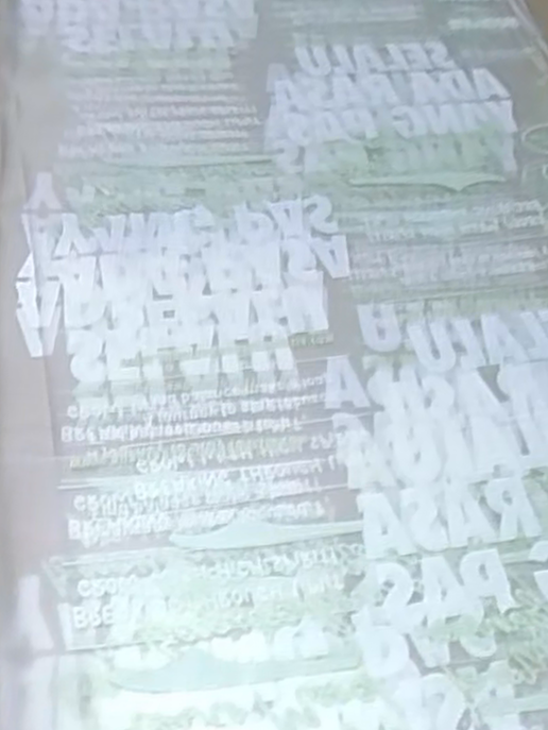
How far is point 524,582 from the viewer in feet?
1.871

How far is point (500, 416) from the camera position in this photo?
0.646 metres

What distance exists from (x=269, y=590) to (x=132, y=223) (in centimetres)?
34.2

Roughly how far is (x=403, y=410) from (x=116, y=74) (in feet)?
1.489

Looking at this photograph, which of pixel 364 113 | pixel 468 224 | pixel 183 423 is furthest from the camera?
pixel 364 113

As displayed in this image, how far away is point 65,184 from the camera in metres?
0.729

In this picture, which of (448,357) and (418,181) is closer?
(448,357)

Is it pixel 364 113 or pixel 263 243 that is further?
pixel 364 113

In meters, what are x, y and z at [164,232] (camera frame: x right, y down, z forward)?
(-0.096, -0.116, 0.715)

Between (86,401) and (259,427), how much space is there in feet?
0.433

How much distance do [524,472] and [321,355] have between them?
178 mm

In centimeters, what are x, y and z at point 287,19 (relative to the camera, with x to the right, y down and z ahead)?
(1.4, -38.8, 92.8)

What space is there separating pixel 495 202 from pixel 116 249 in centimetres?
35.9

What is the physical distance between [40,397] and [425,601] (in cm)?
31.2

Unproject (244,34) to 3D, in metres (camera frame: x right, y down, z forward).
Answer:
(-0.032, -0.355, 0.884)

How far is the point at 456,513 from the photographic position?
0.594m

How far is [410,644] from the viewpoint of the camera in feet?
1.760

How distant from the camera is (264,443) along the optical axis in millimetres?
610

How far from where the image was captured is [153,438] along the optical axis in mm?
601

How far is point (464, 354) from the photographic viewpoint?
68.1 cm

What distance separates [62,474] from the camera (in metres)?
0.575

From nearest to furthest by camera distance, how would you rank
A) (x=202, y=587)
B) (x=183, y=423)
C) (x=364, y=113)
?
(x=202, y=587) → (x=183, y=423) → (x=364, y=113)

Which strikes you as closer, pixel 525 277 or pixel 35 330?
pixel 35 330
